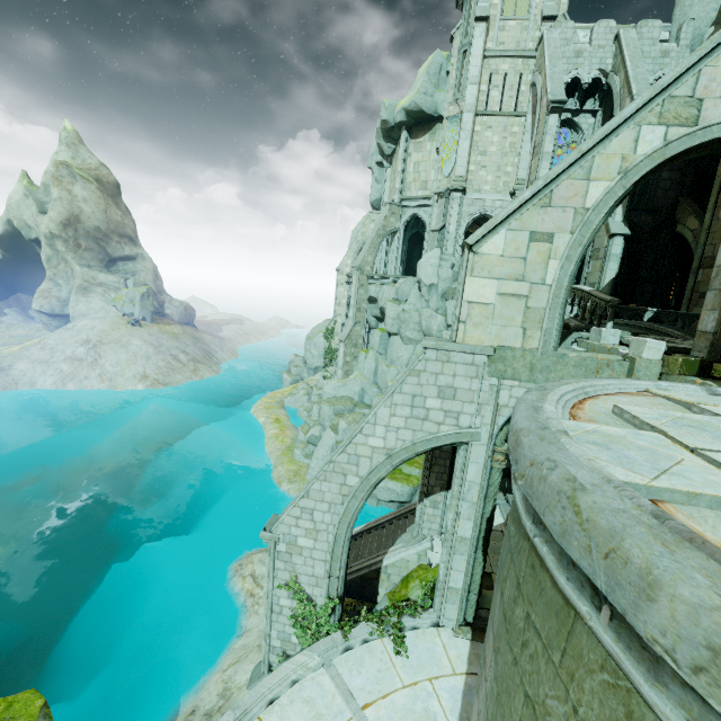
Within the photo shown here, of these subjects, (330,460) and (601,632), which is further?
(330,460)

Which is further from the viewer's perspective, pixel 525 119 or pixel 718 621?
pixel 525 119

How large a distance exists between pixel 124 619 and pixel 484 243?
69.4ft

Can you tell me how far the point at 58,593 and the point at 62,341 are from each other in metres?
32.2

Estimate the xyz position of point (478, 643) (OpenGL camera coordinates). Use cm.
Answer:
(308, -741, -942)

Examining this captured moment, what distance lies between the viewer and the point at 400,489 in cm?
2208

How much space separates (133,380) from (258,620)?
1449 inches

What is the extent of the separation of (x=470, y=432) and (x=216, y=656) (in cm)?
1331

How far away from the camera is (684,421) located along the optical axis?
2746 mm

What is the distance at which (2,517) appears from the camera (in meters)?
26.1

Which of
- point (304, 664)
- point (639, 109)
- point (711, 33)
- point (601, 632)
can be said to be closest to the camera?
point (601, 632)

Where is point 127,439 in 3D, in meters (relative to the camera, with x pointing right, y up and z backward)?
(-23.39, -7.99, -36.25)

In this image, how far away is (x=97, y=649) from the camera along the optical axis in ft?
50.7

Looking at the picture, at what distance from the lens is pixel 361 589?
14320 millimetres

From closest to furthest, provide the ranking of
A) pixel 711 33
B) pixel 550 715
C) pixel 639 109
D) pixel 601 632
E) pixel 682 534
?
pixel 682 534
pixel 601 632
pixel 550 715
pixel 639 109
pixel 711 33

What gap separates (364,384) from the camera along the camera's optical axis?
30516 mm

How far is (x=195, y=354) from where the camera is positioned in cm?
5181

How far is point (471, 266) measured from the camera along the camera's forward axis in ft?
26.6

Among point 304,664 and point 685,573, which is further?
point 304,664

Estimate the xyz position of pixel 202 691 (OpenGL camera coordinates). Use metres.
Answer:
(-5.31, -11.10, -12.10)

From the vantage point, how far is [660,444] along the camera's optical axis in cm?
229

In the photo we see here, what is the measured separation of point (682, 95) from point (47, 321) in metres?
67.9

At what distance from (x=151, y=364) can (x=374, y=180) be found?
34.2m
